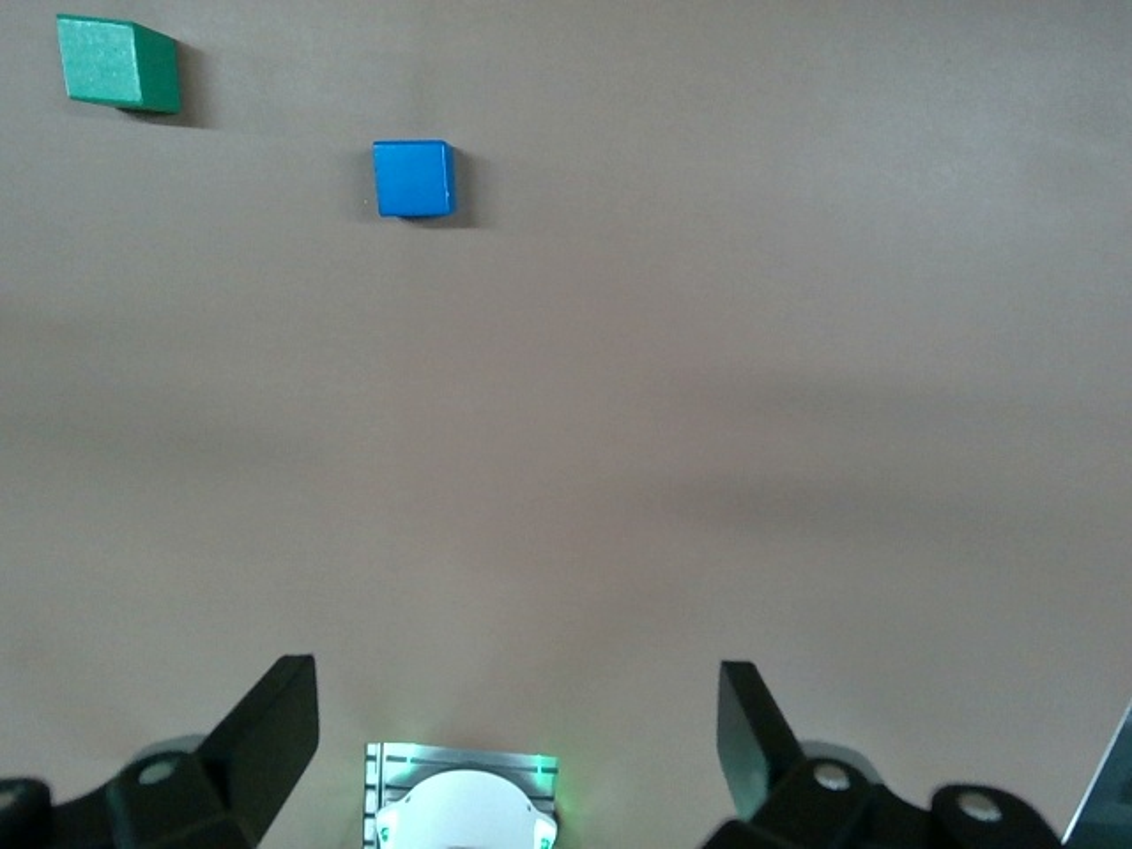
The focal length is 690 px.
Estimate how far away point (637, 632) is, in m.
0.654
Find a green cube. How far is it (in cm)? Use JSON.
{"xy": [119, 64], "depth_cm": 44.1}
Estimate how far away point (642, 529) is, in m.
0.619
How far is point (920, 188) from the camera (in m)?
0.530
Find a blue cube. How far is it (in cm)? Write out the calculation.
Position in the image: (416, 181)
Edges: (375, 179), (455, 179)
Size in the image = 455 − 375 = 80 px
Physical size ≈ 5.4 cm
Distance = focal length × physical size / size in the image = 690 × 5.4 / 80 = 46.6 cm
